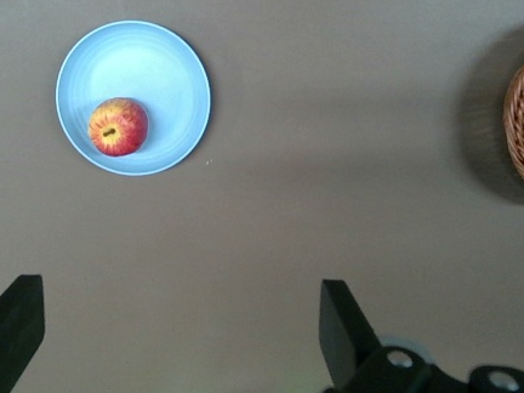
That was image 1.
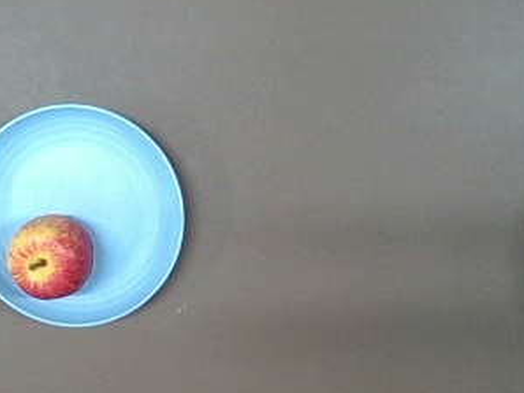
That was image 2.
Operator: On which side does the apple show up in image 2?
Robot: Left.
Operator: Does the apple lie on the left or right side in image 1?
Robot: Left.
